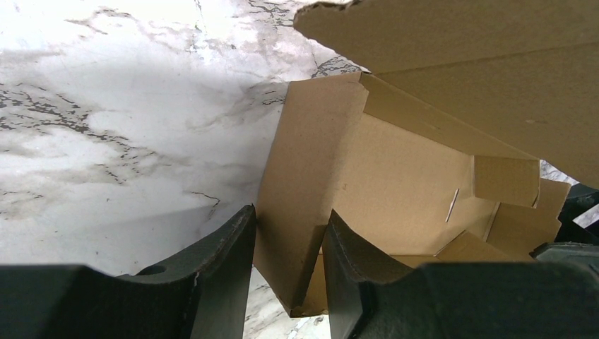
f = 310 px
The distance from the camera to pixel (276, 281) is 13.4 cm.
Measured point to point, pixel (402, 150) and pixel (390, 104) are 6.6 cm apart.
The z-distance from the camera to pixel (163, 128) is 12.6 cm.
